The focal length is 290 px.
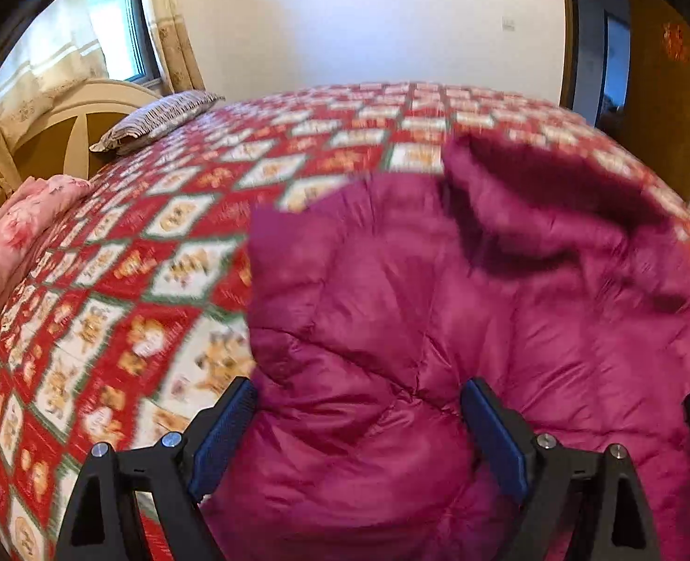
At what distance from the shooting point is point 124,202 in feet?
1.318

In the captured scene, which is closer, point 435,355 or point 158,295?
point 435,355

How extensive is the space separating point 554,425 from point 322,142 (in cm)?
44.1

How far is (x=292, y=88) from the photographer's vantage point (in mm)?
1661

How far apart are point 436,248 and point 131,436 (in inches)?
9.05

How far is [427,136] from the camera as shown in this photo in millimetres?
388

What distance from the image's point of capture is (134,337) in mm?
188

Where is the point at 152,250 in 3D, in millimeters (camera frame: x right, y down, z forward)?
(-221, -38, 275)

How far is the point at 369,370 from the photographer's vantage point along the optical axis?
11.1cm

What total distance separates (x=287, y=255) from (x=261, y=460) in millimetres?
95

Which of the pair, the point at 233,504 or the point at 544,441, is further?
the point at 233,504

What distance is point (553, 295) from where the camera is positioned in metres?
0.139

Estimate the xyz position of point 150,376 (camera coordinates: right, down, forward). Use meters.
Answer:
(-0.138, 0.064, 0.160)

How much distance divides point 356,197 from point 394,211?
2.9 cm

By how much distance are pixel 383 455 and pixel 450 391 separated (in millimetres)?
39

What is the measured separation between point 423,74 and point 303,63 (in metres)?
0.797

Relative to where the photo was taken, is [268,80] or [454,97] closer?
[454,97]

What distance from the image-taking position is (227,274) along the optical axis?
0.725ft

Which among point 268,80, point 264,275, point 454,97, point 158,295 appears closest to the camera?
point 264,275

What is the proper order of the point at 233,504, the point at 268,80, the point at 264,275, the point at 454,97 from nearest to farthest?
1. the point at 233,504
2. the point at 264,275
3. the point at 454,97
4. the point at 268,80

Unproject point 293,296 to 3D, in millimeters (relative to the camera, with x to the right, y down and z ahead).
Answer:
(-23, 7, 128)

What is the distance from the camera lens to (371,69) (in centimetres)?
152.1

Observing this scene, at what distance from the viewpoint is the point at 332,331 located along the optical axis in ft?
0.377
